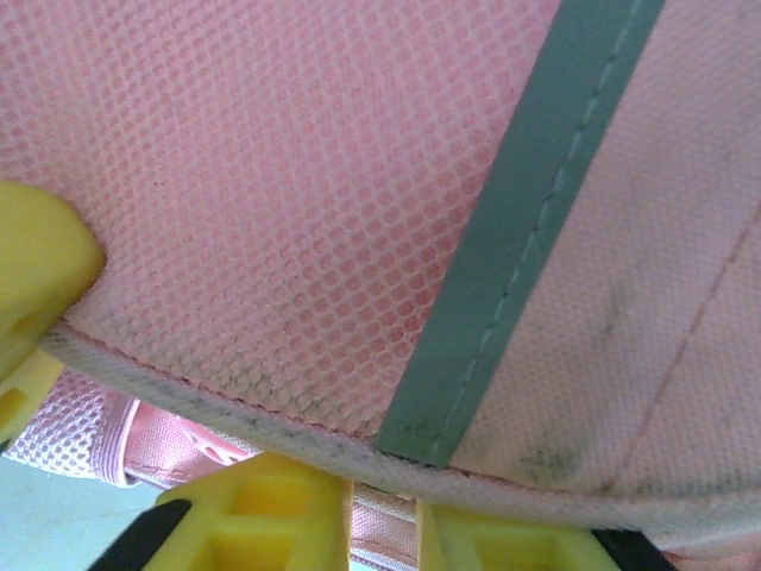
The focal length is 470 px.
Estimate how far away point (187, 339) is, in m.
0.069
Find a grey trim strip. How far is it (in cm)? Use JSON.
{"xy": [596, 41], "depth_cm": 5.5}
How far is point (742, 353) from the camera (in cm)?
6.4
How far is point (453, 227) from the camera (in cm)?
6.3
